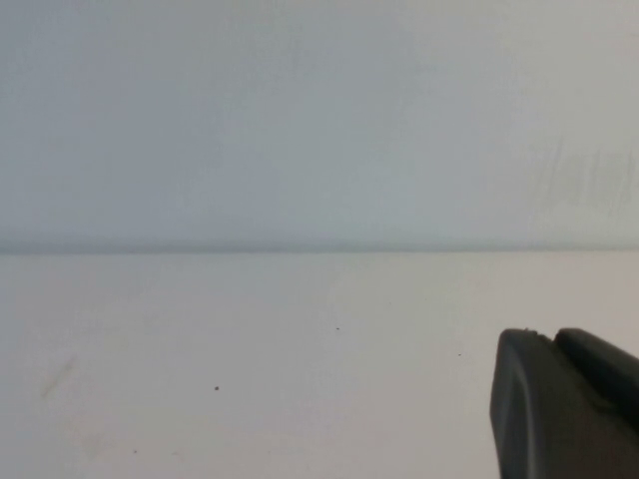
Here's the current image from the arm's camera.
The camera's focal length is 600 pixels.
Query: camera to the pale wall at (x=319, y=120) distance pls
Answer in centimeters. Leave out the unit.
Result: 73.2
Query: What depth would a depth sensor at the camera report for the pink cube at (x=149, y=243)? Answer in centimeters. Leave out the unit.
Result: not visible
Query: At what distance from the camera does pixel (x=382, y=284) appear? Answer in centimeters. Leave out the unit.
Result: 71.1
